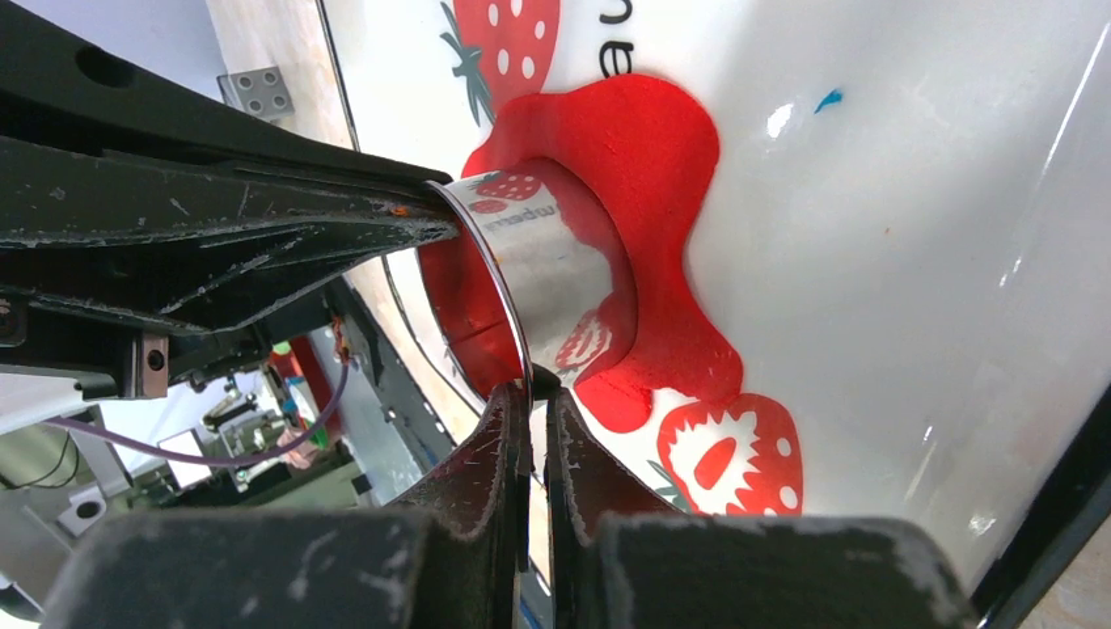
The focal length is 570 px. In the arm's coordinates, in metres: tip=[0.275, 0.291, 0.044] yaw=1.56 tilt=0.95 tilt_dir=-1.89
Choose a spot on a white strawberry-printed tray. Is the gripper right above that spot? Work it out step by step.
White strawberry-printed tray: at (900, 252)
Spot straight below the gripper: (601, 365)
Gap right in the picture ≈ 0.060 m
Gap up in the picture ≈ 0.060 m
Picture right, in the arm's axes = (cos(yaw), sin(yaw)) = (cos(1.56), sin(1.56)) = (0.011, 1.000)
Picture up, in the arm's axes = (-sin(yaw), cos(yaw)) = (-1.000, 0.011)
Move = gap right × picture right + gap up × picture up = 0.060 × (0.011, 1.000) + 0.060 × (-1.000, 0.011) = (-0.059, 0.061) m
Target = tip + move = (0.275, 0.291) + (-0.059, 0.061) = (0.216, 0.352) m
Length of the move = √((-0.059)² + 0.061²) = 0.085 m
Lined up (within 0.02 m)? 0.085 ≥ 0.02, so no
